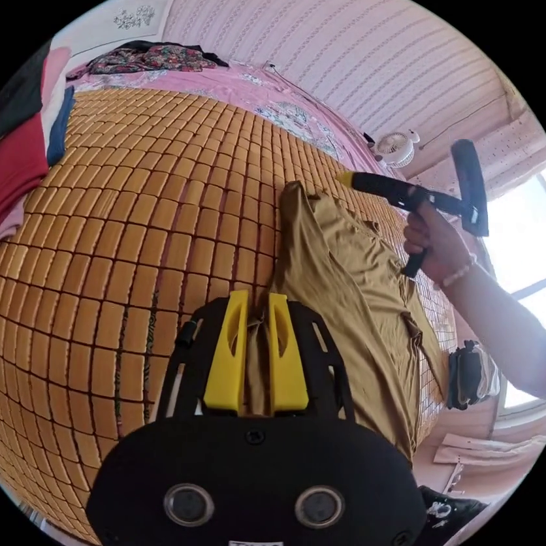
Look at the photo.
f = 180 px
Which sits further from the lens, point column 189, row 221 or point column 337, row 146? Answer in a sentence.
Point column 337, row 146, it's more distant.
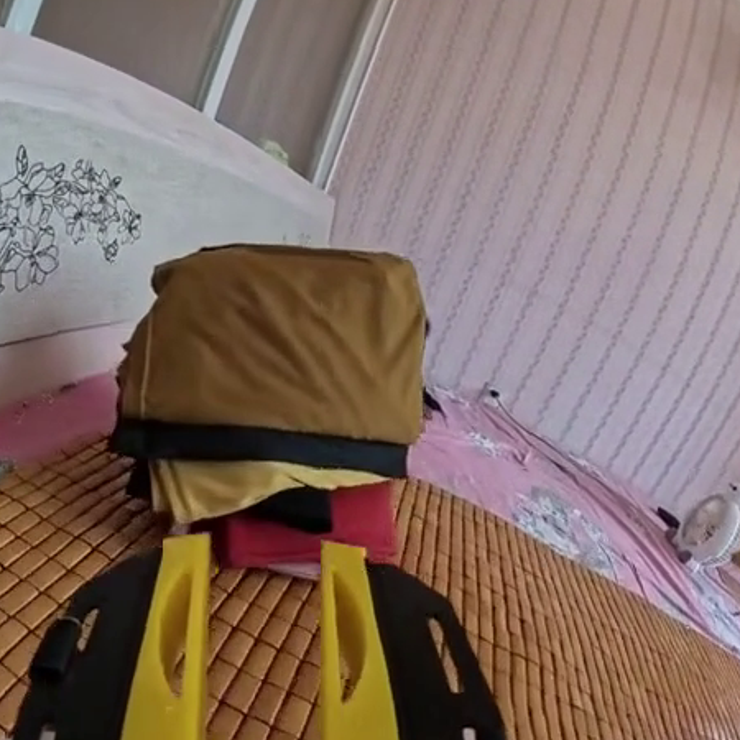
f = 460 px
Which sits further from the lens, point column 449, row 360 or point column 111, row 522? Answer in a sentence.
Point column 449, row 360, it's more distant.
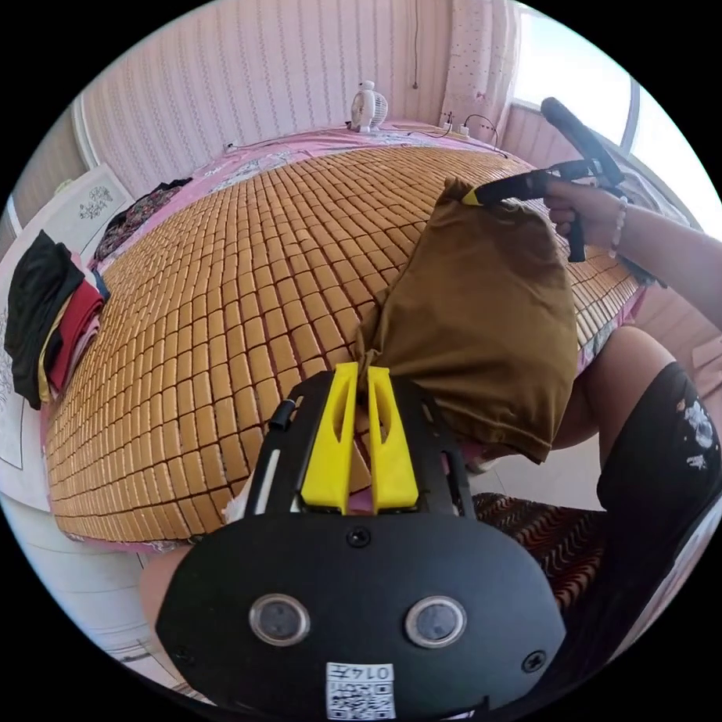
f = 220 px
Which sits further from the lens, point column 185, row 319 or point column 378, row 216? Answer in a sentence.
Point column 378, row 216, it's more distant.
